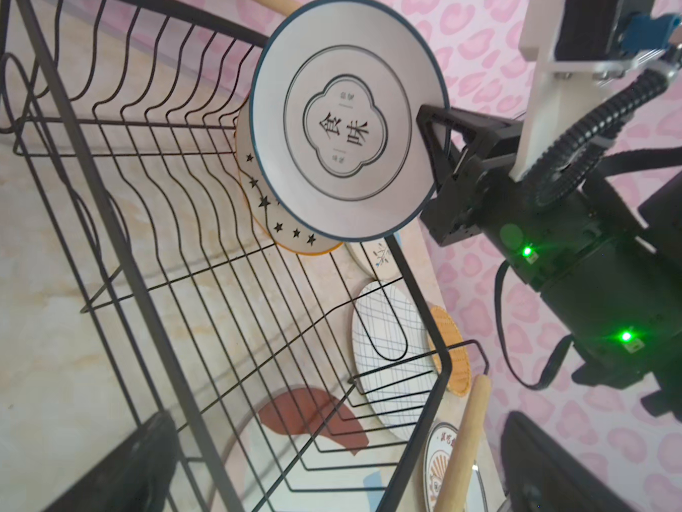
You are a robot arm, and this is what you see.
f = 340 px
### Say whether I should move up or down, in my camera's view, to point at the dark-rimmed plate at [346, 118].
up

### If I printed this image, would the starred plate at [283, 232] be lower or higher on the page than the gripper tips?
higher

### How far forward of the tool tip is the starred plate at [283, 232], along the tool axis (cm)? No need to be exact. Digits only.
35

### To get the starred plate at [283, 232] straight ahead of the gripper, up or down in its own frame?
down

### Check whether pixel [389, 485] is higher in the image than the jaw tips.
no

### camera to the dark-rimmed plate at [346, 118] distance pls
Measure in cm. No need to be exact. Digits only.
32

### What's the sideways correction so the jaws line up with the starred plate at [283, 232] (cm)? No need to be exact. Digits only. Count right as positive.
-6

